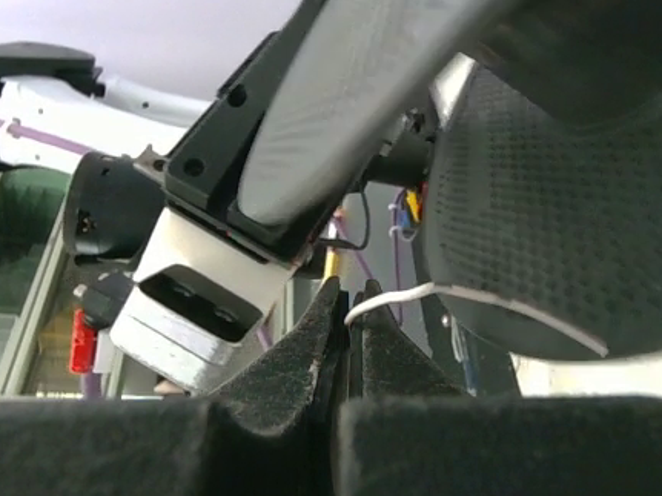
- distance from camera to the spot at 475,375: 50.2 cm
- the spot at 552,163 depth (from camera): 15.0 cm
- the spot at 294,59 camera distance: 22.3 cm
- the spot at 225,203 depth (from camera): 24.2 cm
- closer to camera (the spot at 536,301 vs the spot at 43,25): The spot at 536,301
